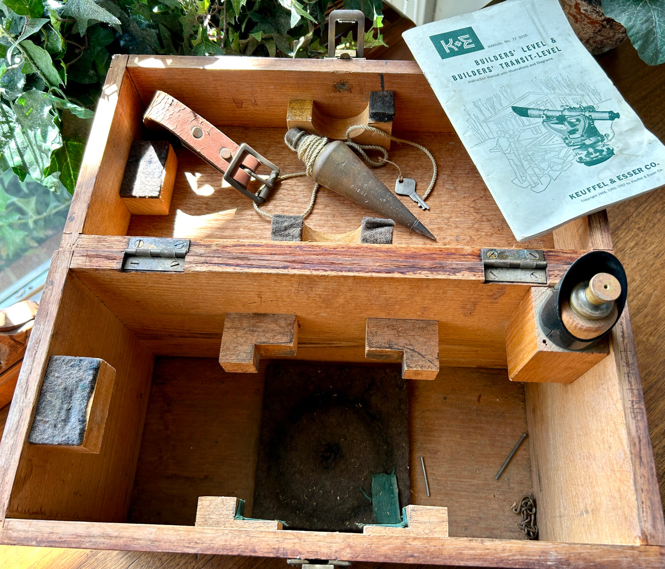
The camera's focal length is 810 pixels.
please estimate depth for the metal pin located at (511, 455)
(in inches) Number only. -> 27.6
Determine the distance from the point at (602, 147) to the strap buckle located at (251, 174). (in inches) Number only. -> 11.6
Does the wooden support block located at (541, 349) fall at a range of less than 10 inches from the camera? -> No.
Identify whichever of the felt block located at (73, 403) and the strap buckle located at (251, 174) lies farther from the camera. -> strap buckle
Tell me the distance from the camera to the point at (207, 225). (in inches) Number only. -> 28.4
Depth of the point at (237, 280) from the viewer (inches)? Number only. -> 24.0
